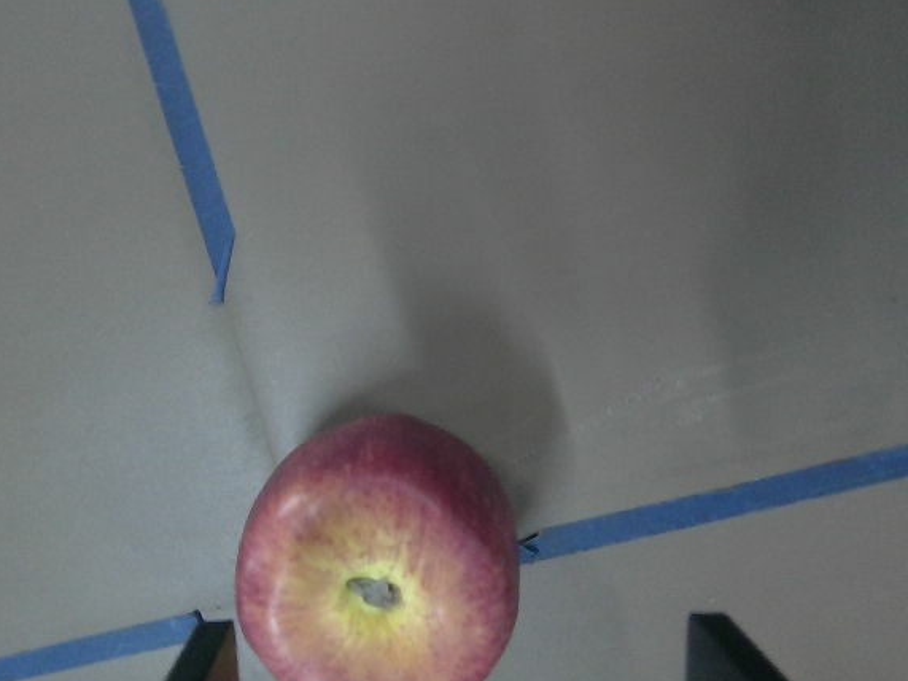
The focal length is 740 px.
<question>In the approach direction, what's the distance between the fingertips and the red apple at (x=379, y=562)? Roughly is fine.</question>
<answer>The red apple at (x=379, y=562): 1 centimeter.</answer>
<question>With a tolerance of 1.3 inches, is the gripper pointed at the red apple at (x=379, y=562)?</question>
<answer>yes</answer>
